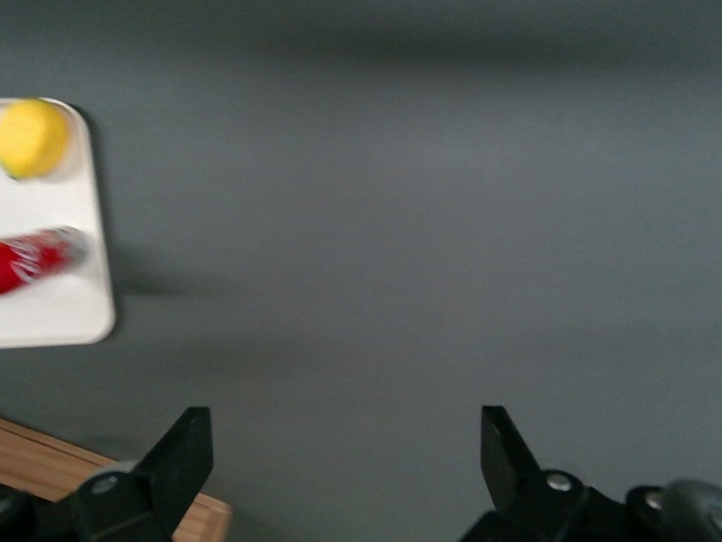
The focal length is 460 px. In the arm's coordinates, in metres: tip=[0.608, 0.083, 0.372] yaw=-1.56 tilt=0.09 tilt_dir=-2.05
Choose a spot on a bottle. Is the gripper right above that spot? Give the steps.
Bottle: pixel (17, 262)
Going straight down, the gripper lands at: (337, 248)
Error right in the image ≈ -0.281 m
Error up in the image ≈ 0.014 m (measured in the arm's xy plane; from this camera angle, the point appears below the landing spot)
Image right, in the arm's axes = (cos(yaw), sin(yaw)) = (cos(-1.56), sin(-1.56)) = (0.011, -1.000)
Image up, in the arm's axes = (-sin(yaw), cos(yaw)) = (1.000, 0.011)
Move = error right × image right + error up × image up = -0.281 × (0.011, -1.000) + 0.014 × (1.000, 0.011) = (0.011, 0.281) m
Target = tip + move = (0.608, 0.083) + (0.011, 0.281) = (0.619, 0.364) m
Length of the move = √(0.011² + 0.281²) = 0.281 m
Lined up (within 0.02 m)? 0.281 ≥ 0.02, so no
